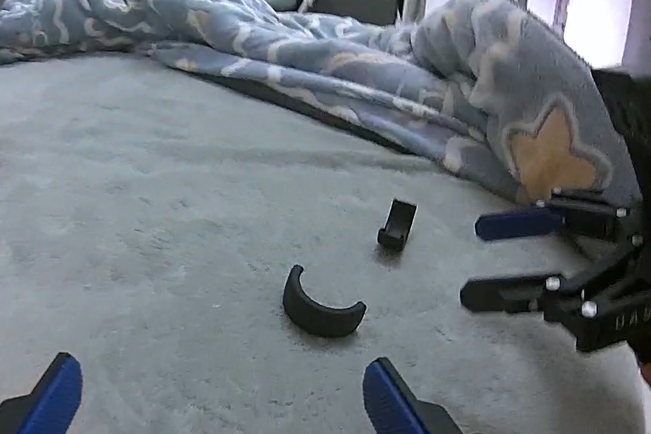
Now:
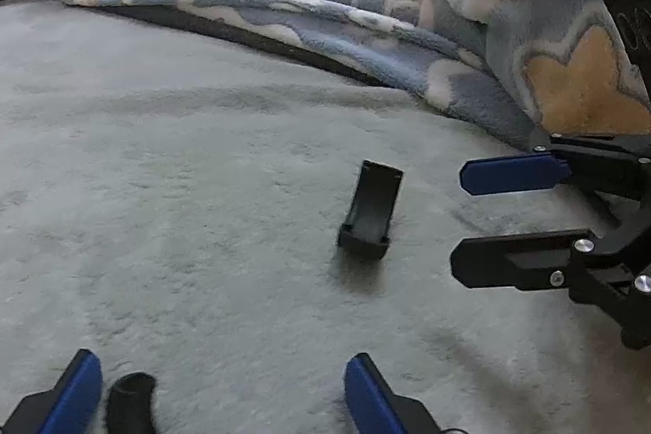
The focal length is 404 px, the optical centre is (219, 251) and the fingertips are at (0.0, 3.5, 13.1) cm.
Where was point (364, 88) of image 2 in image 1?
[400, 156]
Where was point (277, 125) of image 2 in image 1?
[338, 177]
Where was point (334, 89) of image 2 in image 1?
[378, 156]
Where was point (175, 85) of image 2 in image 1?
[269, 145]
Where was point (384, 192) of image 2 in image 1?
[405, 220]
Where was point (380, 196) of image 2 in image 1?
[402, 222]
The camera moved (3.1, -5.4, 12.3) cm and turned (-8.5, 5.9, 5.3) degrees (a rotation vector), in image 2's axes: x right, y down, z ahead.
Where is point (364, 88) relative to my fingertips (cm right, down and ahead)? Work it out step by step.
In image 1: (400, 156)
Lens distortion: too large to triangulate
Depth: about 27.9 cm
Right of the camera: about 11.2 cm
Down from the camera: about -12.6 cm
From the fingertips = (right, down, depth) - fingertips = (11.2, -12.6, 27.9) - (0.0, 3.5, 13.1) = (11.2, -16.1, 14.8) cm
Would the fingertips close on that exact spot? no
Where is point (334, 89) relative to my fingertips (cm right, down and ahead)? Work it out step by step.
In image 1: (378, 156)
Lens distortion: too large to triangulate
Depth: about 26.9 cm
Right of the camera: about 8.4 cm
Down from the camera: about -11.8 cm
From the fingertips = (right, down, depth) - fingertips = (8.4, -11.8, 26.9) - (0.0, 3.5, 13.1) = (8.4, -15.3, 13.8) cm
Would the fingertips close on that exact spot? no
